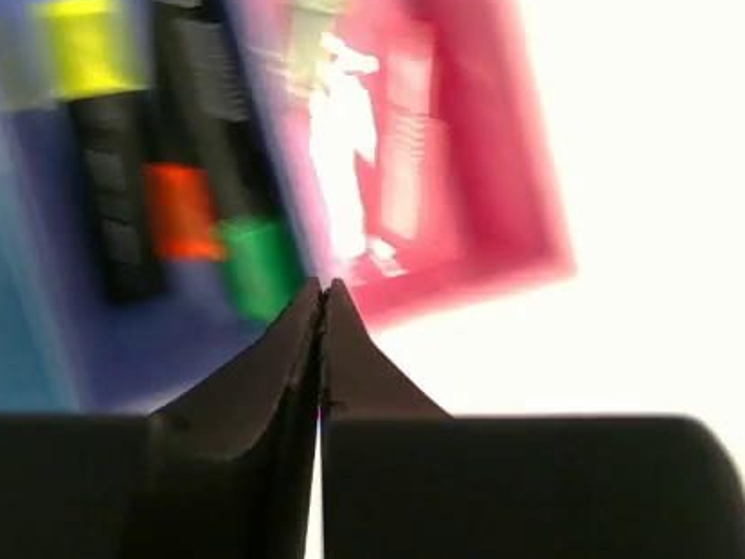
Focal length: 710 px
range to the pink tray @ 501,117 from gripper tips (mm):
110
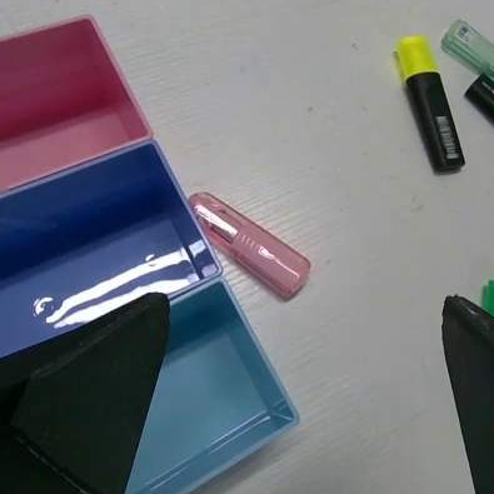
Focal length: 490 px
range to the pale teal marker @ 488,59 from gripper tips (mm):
321
